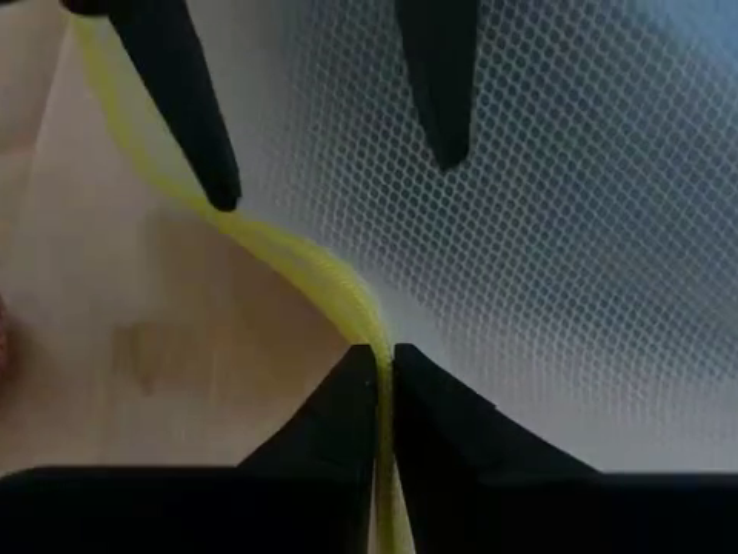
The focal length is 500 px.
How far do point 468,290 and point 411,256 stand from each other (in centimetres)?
2.3

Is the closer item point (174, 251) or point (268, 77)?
point (268, 77)

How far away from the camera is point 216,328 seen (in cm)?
18.7

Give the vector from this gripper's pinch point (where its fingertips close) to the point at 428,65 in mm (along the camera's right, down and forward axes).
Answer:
(9, -62, -7)

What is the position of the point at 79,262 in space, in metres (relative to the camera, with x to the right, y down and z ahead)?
(-0.115, -0.006, 0.191)

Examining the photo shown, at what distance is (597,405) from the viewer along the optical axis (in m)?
0.191

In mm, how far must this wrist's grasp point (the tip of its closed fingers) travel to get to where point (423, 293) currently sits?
68

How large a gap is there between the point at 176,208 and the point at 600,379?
0.183 m

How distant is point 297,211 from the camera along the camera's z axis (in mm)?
164

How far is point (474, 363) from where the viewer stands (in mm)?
181

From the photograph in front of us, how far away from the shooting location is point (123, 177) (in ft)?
0.707

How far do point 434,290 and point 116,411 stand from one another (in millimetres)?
116

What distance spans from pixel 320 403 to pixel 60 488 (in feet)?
0.146

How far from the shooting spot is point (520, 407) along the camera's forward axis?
18.5cm

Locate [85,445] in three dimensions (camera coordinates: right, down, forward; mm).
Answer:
(-93, 55, 157)

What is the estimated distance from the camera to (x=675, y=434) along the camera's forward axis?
193 mm

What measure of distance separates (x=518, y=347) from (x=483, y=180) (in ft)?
0.199

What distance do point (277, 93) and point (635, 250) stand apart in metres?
0.129

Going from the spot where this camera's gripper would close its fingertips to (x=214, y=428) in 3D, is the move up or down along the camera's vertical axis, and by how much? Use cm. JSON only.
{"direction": "down", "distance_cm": 3.3}

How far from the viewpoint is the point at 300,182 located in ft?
0.532

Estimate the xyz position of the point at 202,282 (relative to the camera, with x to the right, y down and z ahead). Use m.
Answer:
(-0.067, 0.002, 0.196)

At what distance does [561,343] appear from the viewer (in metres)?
0.184

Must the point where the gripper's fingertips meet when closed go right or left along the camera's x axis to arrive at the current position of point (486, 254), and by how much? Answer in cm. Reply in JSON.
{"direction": "right", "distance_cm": 3.6}
